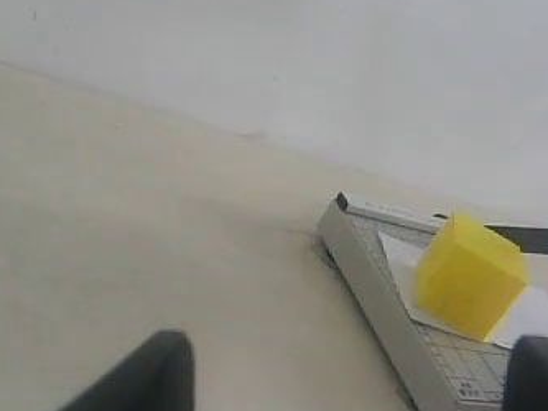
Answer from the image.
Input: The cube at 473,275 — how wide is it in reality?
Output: I'd say 7.4cm.
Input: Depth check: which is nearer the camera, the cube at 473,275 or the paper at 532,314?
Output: The cube.
